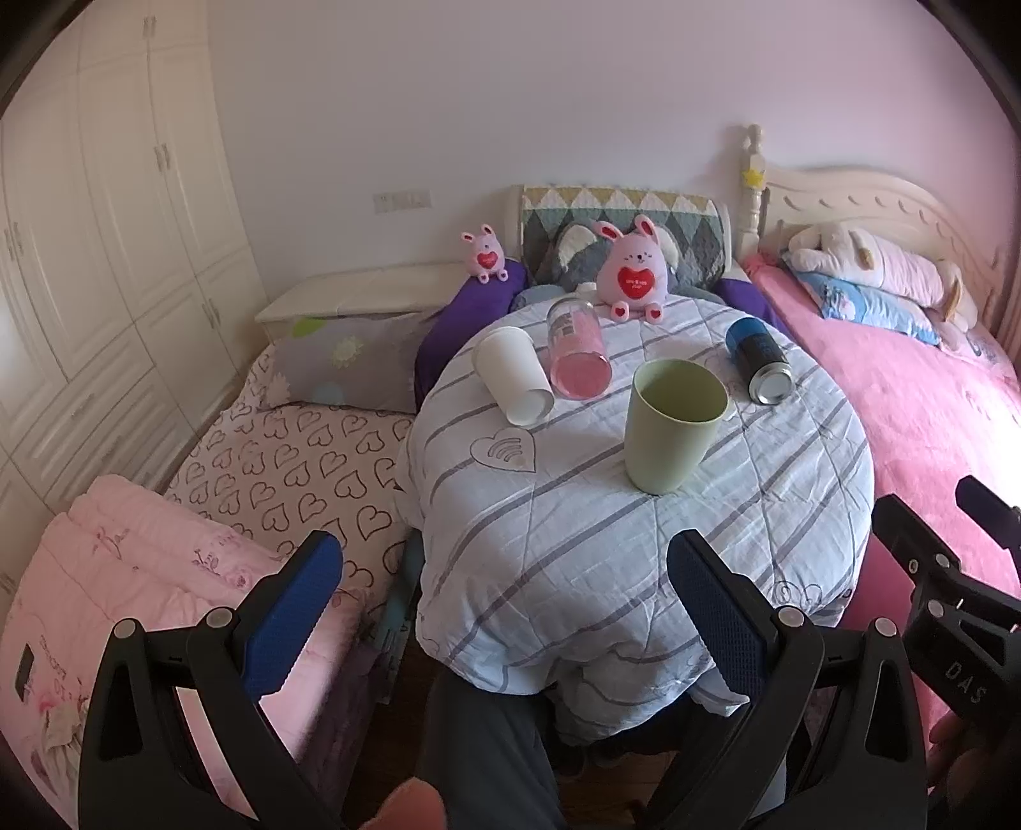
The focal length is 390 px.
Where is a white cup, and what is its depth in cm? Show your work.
Location: (514, 375)
Edges: (492, 329), (532, 425)
Apparent span = sqrt((532 - 492)**2 + (425 - 329)**2) = 104 px
Actual span ~ 11.2 cm
Distance from the camera = focal length * actual span / apparent span = 390 * 11.2 / 104 = 42.0 cm
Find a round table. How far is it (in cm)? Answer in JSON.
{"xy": [575, 543], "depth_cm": 30.0}
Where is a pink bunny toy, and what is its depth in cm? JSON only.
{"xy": [632, 275], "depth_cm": 53.8}
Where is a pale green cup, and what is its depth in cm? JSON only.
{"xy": [674, 425], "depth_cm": 26.1}
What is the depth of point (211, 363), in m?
1.503
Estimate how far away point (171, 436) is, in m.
1.298
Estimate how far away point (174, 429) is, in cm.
131.3
